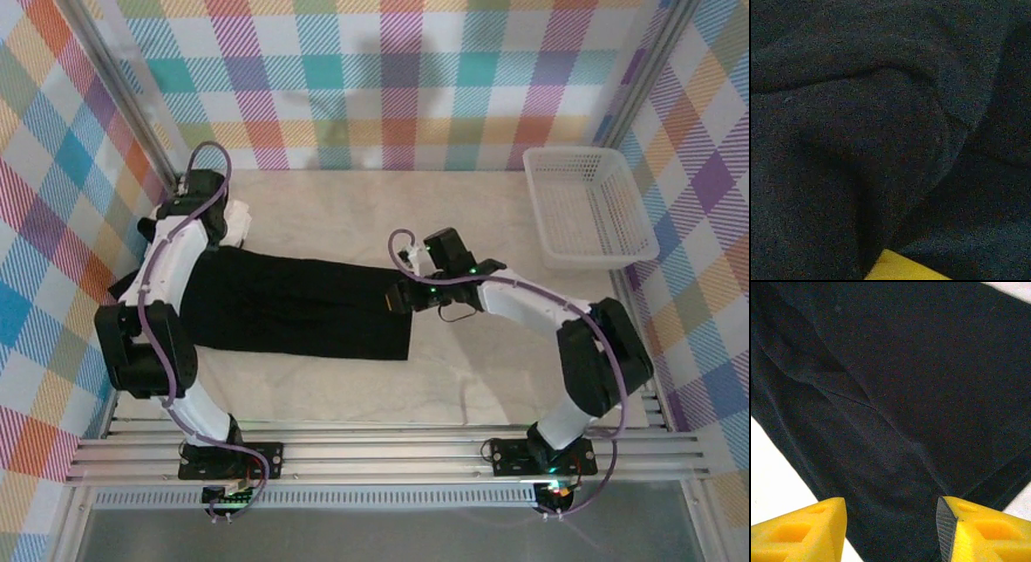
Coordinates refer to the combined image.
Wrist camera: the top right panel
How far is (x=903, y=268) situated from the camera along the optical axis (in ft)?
0.249

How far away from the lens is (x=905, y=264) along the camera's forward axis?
78 millimetres

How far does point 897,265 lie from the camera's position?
7.7 cm

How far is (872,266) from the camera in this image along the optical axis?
0.075m
